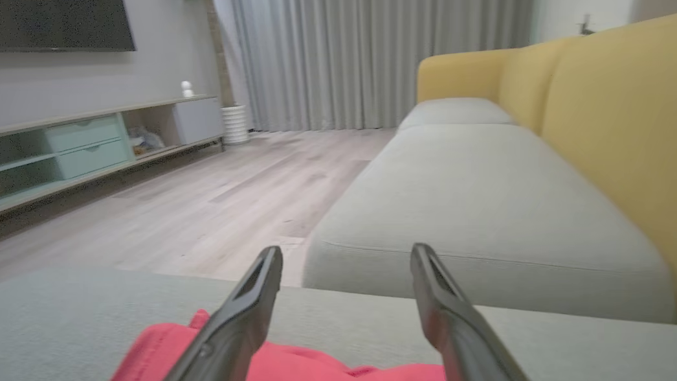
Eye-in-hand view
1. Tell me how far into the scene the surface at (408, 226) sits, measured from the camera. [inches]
20.8
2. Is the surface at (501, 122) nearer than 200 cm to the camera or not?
Yes.
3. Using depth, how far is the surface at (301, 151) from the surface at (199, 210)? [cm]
128.0
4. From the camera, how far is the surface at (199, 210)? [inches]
64.7
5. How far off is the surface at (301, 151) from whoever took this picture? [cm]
277.8
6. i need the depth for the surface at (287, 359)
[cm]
19.8
